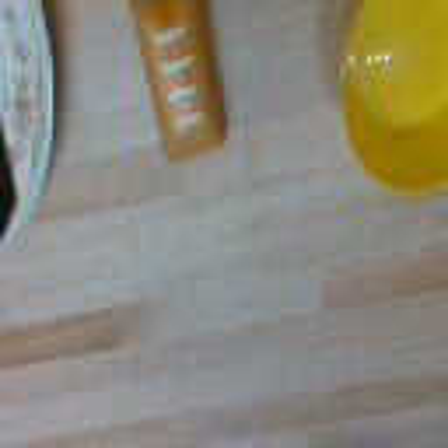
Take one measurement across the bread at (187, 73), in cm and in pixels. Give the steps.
Real span ≈ 5.1 cm
Endpoints: (147, 82), (216, 67)
Span in pixels = √((216 − 147)² + (82 − 67)²) = 71 px
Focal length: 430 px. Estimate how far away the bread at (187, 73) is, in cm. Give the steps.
Distance from the camera = focal length × real span / span in pixels = 430 × 5.1 / 71 = 30.9 cm
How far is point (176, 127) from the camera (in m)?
0.325
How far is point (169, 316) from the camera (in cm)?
40.9
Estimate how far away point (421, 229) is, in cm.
37.3
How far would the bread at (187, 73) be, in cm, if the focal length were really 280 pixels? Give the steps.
Distance from the camera = focal length × real span / span in pixels = 280 × 5.1 / 71 = 20.1 cm
